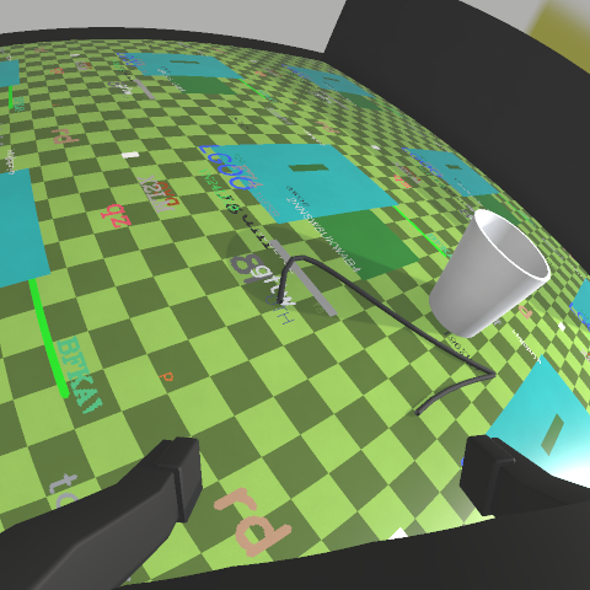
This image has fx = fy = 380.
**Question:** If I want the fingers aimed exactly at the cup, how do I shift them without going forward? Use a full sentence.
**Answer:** Before approaching the cup, the arm must first move 0.115 meters right and 0.052 meters up.

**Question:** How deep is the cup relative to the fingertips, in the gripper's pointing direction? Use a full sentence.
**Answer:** Along the gripper's pointing direction, the cup lies ahead of the fingertips by 0.143 meters.

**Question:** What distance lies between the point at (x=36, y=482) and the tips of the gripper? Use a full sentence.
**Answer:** The Euclidean distance from the gripper fingertips to the point at (x=36, y=482) is 0.124 meters.

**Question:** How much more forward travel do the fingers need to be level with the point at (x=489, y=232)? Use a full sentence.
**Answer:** For the fingertips to be even with the point at (x=489, y=232), the arm must advance 0.186 meters.

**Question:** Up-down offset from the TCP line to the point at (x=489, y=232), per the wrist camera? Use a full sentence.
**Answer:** According to the wrist camera, the point at (x=489, y=232) sits relative to the claw's center line at 0.087 meters up.

